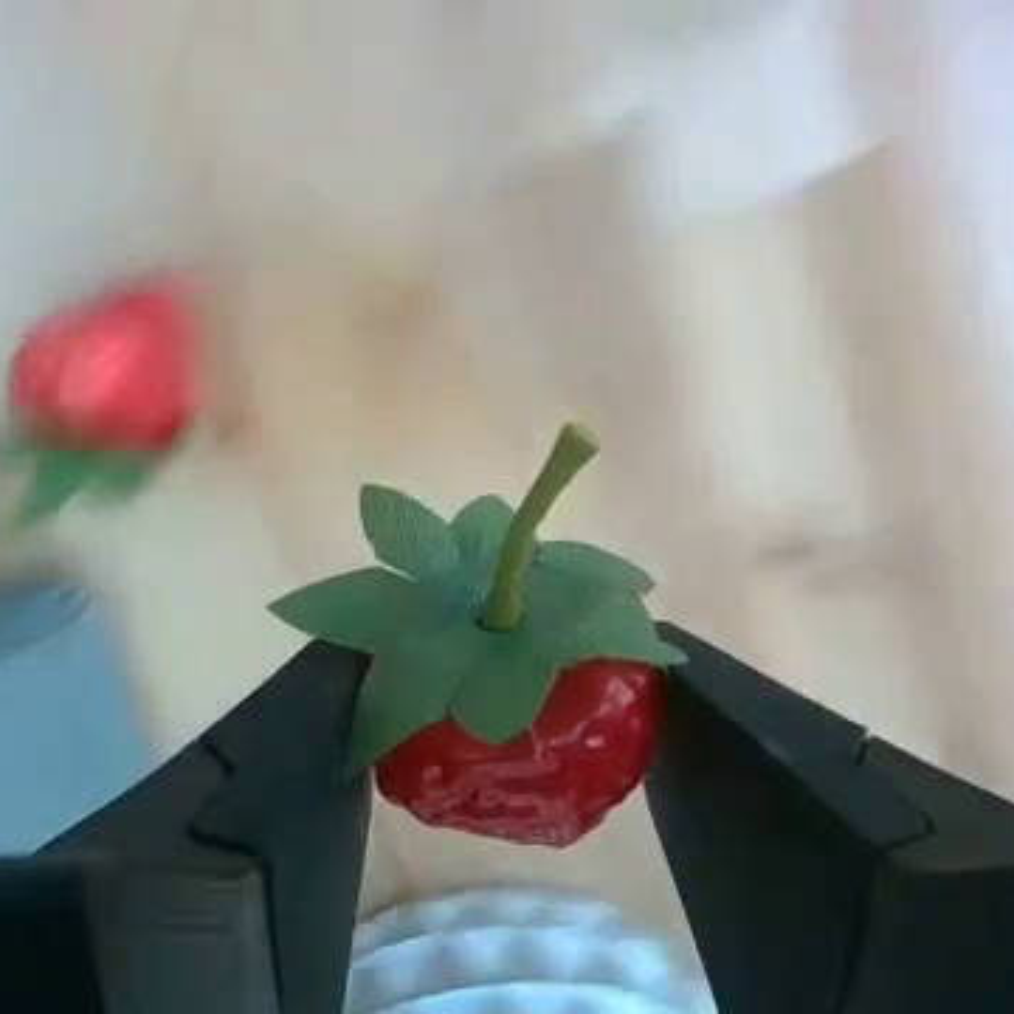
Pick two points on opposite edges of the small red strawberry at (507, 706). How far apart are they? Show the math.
Actual size ≈ 3.8 cm
Edges: (425, 504), (563, 843)
Size in the image = √((563 - 425)² + (843 - 504)²) = 366 px
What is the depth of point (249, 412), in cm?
18.0
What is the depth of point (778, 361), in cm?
18.3
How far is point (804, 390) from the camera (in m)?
0.185
